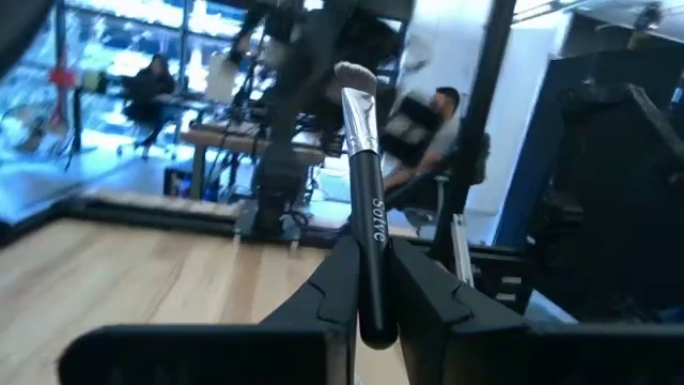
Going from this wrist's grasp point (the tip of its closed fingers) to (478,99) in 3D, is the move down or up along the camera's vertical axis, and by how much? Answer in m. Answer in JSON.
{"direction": "up", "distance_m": 0.200}

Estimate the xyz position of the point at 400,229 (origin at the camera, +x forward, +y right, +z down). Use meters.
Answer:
(0.828, 0.134, 0.080)

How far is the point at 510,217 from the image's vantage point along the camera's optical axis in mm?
2925

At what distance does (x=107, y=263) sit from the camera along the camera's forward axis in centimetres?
49.8

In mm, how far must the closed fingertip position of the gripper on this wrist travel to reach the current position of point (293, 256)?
536

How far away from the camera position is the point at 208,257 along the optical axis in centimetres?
56.8

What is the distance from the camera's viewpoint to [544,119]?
265.4 centimetres

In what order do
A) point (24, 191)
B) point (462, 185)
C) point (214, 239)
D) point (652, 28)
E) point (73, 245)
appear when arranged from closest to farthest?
point (73, 245)
point (214, 239)
point (462, 185)
point (24, 191)
point (652, 28)

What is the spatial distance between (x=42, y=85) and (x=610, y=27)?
5619mm

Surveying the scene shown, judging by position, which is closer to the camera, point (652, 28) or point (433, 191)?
point (433, 191)

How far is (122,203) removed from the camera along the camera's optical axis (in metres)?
0.680

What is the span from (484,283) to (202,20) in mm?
3768

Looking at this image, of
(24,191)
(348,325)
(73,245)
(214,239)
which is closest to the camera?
(348,325)

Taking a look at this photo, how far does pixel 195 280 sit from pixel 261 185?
8.00 inches

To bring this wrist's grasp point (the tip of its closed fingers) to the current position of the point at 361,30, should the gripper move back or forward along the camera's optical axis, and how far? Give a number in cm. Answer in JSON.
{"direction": "forward", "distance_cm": 19.2}

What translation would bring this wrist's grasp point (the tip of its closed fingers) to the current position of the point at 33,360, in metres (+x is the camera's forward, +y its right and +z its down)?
(0.212, -0.301, 0.135)

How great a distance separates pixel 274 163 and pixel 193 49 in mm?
3535

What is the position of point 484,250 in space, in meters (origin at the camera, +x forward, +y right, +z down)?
(0.769, 0.313, 0.122)

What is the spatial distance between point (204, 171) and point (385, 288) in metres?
1.909

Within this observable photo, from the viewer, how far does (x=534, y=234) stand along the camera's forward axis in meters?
0.765

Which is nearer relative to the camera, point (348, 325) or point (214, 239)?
point (348, 325)

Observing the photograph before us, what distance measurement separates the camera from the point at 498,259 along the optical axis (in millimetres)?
738

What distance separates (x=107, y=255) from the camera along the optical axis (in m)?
0.520

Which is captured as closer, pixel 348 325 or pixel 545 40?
pixel 348 325

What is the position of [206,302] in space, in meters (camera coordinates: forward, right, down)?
(0.454, -0.181, 0.140)

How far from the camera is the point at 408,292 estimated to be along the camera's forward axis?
83 mm

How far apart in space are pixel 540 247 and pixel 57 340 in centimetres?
83.0
